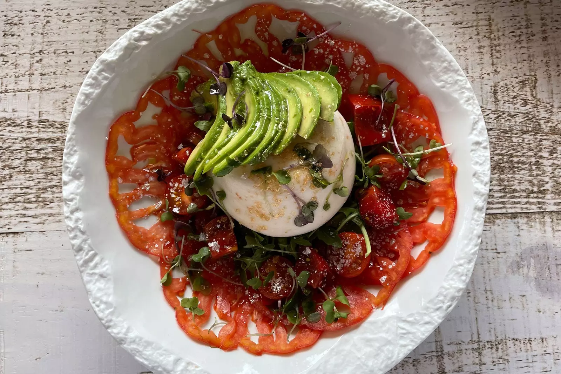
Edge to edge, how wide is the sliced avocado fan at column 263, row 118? 58 mm.
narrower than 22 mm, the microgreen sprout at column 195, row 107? Yes.
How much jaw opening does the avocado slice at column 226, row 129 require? 28 mm.
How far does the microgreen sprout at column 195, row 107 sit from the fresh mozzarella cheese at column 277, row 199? 85 mm.
